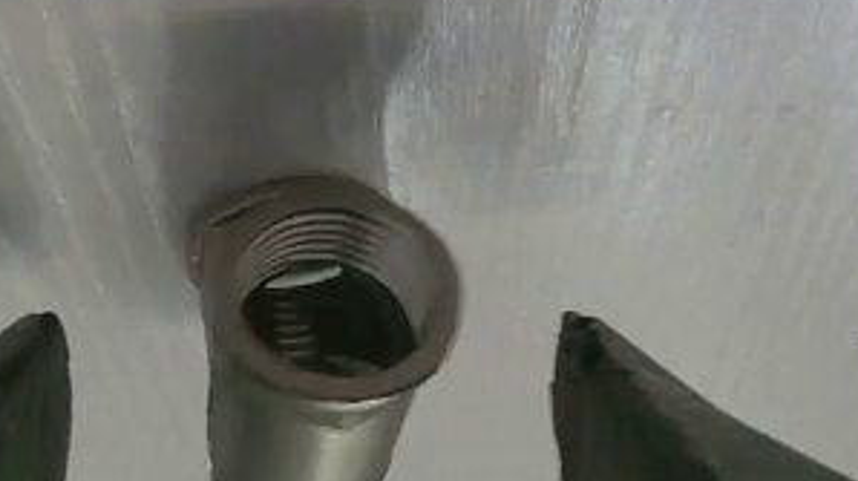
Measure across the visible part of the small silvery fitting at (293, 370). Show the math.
True size ≈ 2.5 cm
Endpoints: (212, 378), (445, 357)
Apparent size = √((445 − 212)² + (378 − 357)²) = 234 px
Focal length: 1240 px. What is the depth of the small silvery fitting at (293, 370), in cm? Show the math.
Depth = focal length × true size / apparent size = 1240 × 2.5 / 234 = 13.2 cm
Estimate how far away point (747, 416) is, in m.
0.215
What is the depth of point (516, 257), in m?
0.163
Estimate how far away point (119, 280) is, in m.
0.159
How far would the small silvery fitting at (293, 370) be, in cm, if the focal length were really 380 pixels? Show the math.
Depth = focal length × true size / apparent size = 380 × 2.5 / 234 = 4.1 cm
